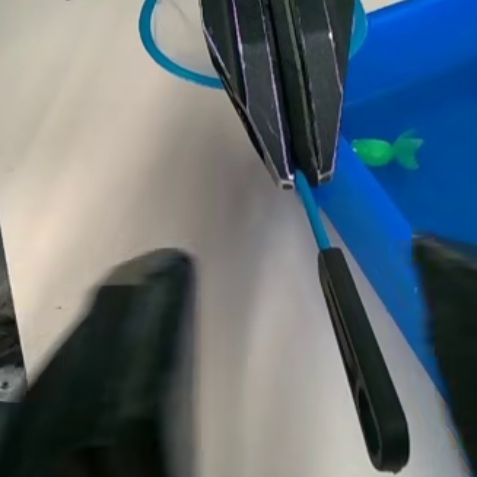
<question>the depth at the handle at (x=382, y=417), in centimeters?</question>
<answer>8.8</answer>
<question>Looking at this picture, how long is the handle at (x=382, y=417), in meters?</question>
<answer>0.041</answer>
